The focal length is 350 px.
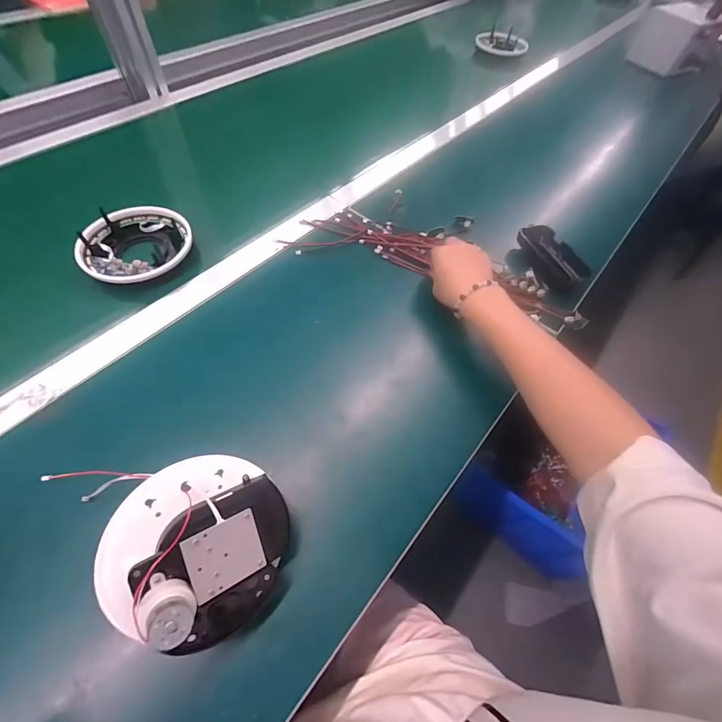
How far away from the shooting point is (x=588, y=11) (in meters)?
1.28

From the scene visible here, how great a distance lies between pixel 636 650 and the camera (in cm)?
21.2

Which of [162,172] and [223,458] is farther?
[162,172]

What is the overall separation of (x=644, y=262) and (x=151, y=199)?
1941 millimetres

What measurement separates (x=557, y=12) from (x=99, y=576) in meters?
1.96

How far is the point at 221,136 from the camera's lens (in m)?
0.98

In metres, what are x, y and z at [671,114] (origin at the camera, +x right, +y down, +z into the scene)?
(0.852, -0.676, 0.970)

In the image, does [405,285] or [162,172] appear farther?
[162,172]

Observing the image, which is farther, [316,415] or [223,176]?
[223,176]

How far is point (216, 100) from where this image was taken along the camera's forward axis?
36.19 inches

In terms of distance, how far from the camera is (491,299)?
36.7 cm

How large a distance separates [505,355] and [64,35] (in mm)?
1704

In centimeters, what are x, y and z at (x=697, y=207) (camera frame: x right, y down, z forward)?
(133.7, -61.0, 140.5)

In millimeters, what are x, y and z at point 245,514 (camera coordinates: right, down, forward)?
(-82, 109, 252)

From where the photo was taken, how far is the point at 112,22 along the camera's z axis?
59.9 centimetres

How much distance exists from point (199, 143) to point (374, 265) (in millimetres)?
747

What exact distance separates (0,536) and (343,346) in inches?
14.52

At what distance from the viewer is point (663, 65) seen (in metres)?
0.89

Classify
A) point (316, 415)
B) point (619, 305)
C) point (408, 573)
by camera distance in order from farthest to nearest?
1. point (619, 305)
2. point (408, 573)
3. point (316, 415)

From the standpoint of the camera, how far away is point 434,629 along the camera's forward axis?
0.43 m

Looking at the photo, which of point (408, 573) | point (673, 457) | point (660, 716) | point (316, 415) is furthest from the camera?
point (408, 573)

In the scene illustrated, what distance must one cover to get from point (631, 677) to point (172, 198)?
1.07 metres

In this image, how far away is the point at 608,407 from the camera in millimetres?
283
